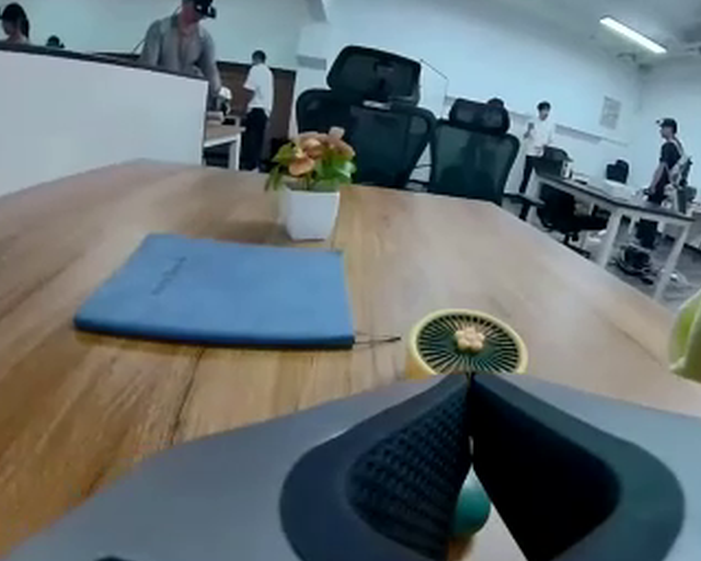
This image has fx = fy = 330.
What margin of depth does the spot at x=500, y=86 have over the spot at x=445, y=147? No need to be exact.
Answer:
8 ft
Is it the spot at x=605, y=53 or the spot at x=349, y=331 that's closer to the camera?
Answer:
the spot at x=349, y=331
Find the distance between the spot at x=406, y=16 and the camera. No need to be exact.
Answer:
12 ft
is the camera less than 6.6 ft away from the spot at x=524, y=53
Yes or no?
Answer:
no
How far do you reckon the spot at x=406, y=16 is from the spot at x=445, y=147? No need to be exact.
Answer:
12 ft
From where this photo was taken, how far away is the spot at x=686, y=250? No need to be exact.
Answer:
10 ft
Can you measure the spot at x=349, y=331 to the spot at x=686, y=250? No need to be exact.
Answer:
18 ft
